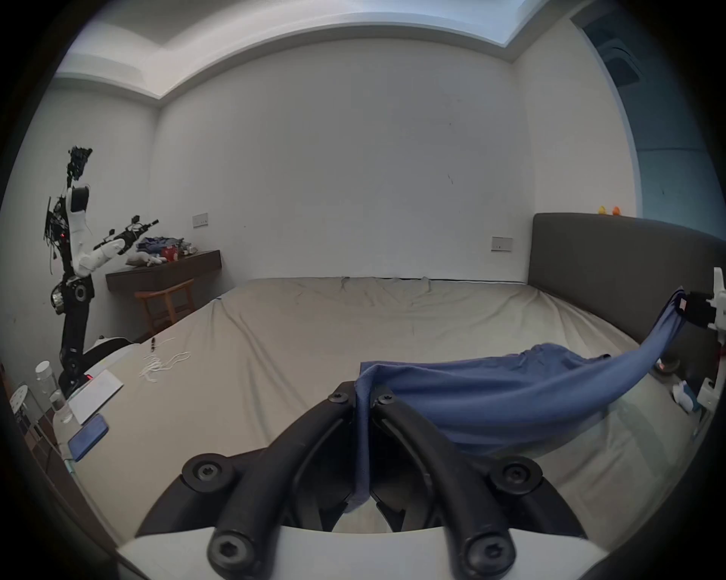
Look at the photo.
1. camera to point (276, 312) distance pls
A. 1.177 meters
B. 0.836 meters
B
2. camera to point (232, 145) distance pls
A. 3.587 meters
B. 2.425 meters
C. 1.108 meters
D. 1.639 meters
C
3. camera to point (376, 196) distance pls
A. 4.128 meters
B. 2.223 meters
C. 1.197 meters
C
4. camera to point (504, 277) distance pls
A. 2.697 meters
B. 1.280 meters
B
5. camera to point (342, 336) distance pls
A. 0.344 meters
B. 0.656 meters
B
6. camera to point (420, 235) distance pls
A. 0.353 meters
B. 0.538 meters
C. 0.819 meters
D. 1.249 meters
D
